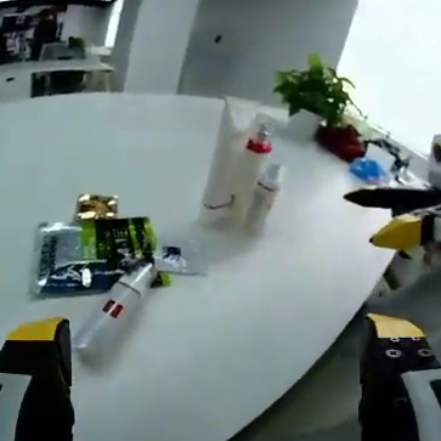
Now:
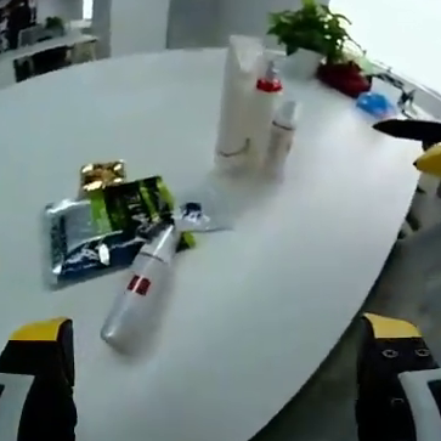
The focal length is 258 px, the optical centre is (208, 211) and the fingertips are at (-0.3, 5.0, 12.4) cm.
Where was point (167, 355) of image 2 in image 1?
[131, 373]
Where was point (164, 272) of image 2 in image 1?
[137, 302]
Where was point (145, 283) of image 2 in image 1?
[119, 308]
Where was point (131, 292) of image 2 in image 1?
[106, 313]
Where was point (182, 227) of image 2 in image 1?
[161, 267]
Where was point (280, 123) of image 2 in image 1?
[264, 183]
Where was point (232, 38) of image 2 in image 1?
[229, 100]
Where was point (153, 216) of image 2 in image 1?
[136, 253]
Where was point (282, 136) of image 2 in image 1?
[264, 196]
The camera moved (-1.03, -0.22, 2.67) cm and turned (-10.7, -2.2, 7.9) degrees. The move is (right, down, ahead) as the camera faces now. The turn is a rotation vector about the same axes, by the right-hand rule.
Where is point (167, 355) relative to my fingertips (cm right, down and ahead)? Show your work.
Same point in image 1: (131, 373)
Lens distortion: too large to triangulate
Depth by eye ≈ 18.0 cm
Right of the camera ≈ -3.3 cm
Down from the camera ≈ 11.4 cm
From the fingertips = (right, down, depth) − fingertips = (-3.3, 11.4, 18.0) − (-0.3, 5.0, 12.4) = (-3.0, 6.4, 5.6) cm
Between the fingers? no
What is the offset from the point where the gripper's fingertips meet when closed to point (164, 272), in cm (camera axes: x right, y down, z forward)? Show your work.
Same point in image 1: (137, 302)
Lens distortion: too large to triangulate
Depth by eye ≈ 21.4 cm
Right of the camera = (x − centre x) × depth ÷ focal length = (164 − 208) × 21.4 ÷ 258 = -3.6 cm
Down from the camera = (y − centre y) × depth ÷ focal length = (272 − 211) × 21.4 ÷ 258 = 5.1 cm
From the fingertips = (right, down, depth) − fingertips = (-3.6, 5.1, 21.4) − (-0.3, 5.0, 12.4) = (-3.3, 0.1, 9.0) cm
Between the fingers? no
